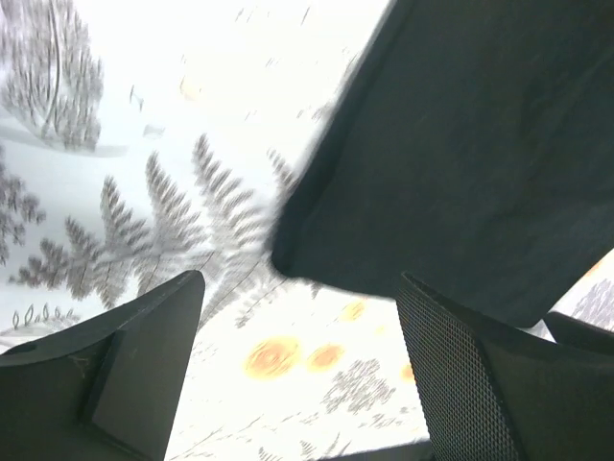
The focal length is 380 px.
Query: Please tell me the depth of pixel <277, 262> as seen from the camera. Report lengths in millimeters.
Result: About 189 millimeters.
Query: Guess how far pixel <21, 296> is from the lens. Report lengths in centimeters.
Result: About 14.4 centimeters.
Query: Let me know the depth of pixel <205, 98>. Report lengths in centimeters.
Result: About 13.6 centimeters.
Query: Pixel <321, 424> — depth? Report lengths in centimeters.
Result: About 29.0 centimeters.
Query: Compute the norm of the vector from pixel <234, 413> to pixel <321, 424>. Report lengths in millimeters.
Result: About 86 millimeters.
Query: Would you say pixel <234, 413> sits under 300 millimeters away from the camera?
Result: Yes.
